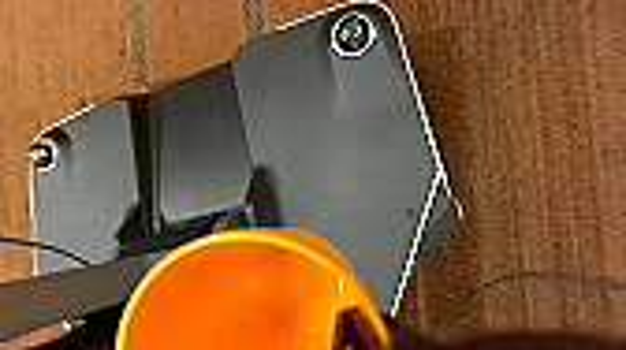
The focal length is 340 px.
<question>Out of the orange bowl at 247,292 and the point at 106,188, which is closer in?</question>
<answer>the orange bowl at 247,292</answer>
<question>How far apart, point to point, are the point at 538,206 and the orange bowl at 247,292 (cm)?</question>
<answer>about 61.7 cm</answer>
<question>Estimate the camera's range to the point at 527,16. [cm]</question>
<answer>about 59.1 cm</answer>
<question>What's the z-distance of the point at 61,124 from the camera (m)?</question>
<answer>about 0.572 m</answer>
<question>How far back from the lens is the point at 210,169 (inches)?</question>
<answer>about 20.0 in</answer>
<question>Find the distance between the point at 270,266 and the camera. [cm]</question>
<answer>about 14.6 cm</answer>
